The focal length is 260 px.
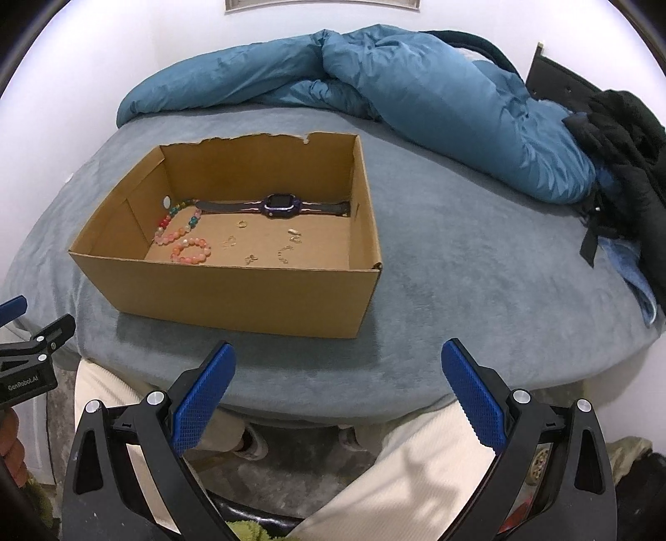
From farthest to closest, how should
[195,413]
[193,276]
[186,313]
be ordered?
[186,313] → [193,276] → [195,413]

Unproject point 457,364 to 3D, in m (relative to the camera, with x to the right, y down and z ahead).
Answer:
(0.048, 0.036, 0.093)

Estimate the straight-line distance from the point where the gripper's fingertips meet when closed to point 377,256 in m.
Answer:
0.063

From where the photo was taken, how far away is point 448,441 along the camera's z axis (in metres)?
0.199

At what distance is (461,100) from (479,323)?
0.382m

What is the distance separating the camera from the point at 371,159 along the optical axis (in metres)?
0.456

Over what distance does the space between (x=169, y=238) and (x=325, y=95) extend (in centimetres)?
55.3

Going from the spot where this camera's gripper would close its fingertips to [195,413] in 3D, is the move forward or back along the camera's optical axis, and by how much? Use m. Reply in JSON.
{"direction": "back", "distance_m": 0.061}

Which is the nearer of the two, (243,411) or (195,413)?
(195,413)

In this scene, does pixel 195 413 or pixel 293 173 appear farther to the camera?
pixel 293 173

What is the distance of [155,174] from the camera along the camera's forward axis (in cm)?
27.7

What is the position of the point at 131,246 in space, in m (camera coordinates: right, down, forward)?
(-0.269, -0.038, 0.251)

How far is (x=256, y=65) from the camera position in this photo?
0.505 meters

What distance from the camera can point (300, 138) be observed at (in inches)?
11.27

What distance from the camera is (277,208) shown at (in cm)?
33.0

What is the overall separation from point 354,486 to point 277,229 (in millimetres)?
322

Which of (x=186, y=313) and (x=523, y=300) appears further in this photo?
(x=523, y=300)

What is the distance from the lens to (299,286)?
0.169 meters

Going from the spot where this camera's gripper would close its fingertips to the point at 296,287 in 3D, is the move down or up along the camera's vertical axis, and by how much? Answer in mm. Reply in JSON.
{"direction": "up", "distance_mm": 29}

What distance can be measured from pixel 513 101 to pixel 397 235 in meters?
0.669

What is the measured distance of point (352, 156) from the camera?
304 mm

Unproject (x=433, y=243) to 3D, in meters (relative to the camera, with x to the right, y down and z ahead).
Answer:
(0.130, -0.045, 0.337)

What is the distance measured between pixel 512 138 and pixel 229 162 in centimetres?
47.5

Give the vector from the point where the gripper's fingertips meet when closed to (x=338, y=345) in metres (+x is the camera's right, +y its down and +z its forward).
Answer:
(-0.003, 0.030, 0.110)

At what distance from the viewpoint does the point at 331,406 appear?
215mm

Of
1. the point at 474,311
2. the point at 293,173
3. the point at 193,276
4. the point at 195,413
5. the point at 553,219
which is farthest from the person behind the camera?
the point at 553,219

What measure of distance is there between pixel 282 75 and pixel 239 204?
0.503 meters
